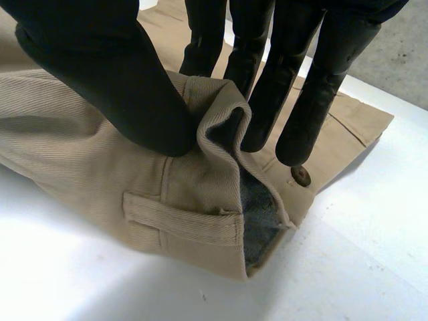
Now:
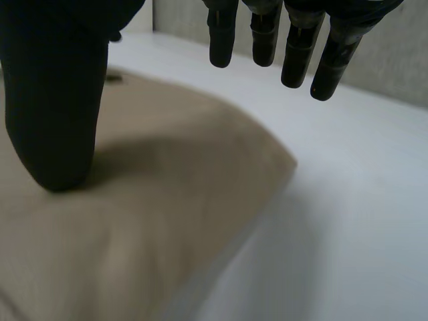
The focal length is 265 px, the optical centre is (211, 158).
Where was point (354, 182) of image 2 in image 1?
hidden
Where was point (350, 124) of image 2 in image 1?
hidden
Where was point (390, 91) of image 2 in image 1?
[355, 70]
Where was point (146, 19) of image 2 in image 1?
out of view
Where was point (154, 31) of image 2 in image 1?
out of view
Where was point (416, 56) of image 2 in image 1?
[379, 42]
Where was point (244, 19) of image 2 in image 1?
out of view
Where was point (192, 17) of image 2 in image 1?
out of view
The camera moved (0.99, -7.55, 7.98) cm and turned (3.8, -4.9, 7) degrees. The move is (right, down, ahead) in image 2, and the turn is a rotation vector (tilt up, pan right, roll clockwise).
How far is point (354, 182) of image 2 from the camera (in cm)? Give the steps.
In image 1: hidden, so can't triangulate
Depth ≈ 25.9 cm
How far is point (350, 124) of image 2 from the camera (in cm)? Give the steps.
In image 1: hidden, so can't triangulate
Depth ≈ 37.7 cm
